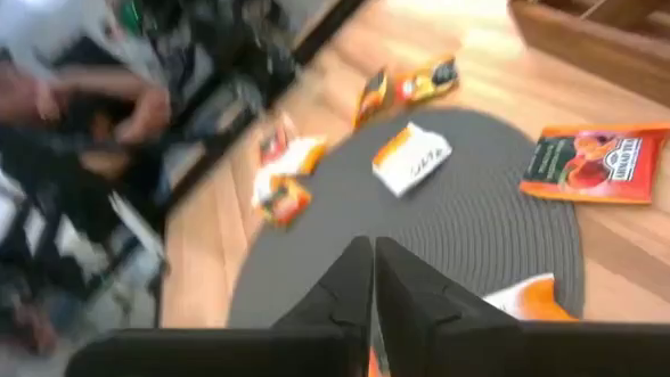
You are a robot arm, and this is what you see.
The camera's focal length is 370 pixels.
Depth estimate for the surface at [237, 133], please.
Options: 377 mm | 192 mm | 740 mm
740 mm

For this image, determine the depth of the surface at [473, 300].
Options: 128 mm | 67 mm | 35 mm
67 mm

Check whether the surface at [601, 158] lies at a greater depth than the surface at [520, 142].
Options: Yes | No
No

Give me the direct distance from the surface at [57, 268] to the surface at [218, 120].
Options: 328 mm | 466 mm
466 mm

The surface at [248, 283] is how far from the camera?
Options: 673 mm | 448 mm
448 mm

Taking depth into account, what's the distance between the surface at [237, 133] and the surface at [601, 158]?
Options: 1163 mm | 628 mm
628 mm

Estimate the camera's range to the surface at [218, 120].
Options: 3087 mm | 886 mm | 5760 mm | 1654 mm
886 mm

